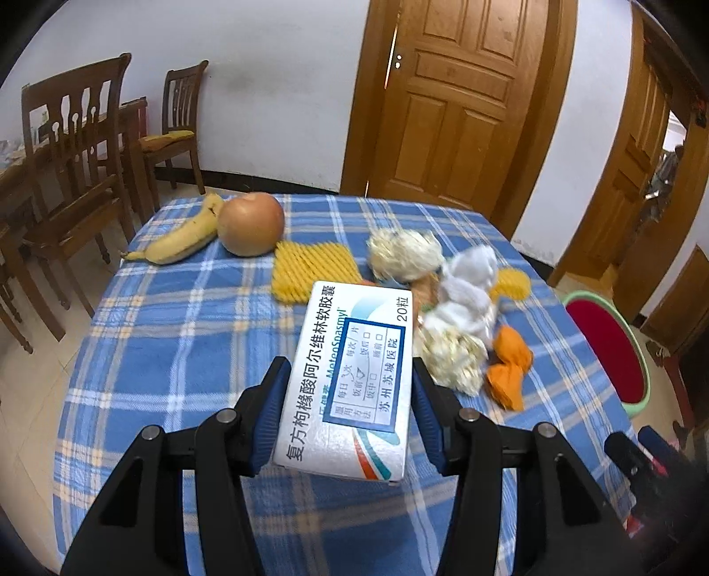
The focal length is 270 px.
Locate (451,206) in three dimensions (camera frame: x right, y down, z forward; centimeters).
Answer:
(59.7, -51.9, 148.7)

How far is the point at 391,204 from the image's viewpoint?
0.417 metres

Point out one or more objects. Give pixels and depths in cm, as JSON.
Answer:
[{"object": "banana", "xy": [181, 239], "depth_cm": 23.9}, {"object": "white medicine box", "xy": [350, 381], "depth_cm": 10.2}, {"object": "apple", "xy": [250, 223], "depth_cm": 23.6}, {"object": "blue checked tablecloth", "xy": [177, 336], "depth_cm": 18.6}]

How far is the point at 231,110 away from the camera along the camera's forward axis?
122.7 centimetres

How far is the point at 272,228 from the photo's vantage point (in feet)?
0.830

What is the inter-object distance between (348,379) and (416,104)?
1561 millimetres

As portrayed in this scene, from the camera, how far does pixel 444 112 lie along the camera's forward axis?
3.832 ft

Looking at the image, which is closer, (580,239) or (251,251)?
(251,251)

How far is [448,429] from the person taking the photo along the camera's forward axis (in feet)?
0.230

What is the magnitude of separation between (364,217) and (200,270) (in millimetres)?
224

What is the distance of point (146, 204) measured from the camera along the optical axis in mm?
973

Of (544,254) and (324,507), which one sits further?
(544,254)

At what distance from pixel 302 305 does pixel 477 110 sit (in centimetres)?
148.1

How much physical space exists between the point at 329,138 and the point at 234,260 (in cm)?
125.1

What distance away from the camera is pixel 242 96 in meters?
1.160

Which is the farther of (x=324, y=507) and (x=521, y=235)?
(x=521, y=235)

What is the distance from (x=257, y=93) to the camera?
1.139 metres

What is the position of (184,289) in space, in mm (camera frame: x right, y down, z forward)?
(-157, -4, 223)
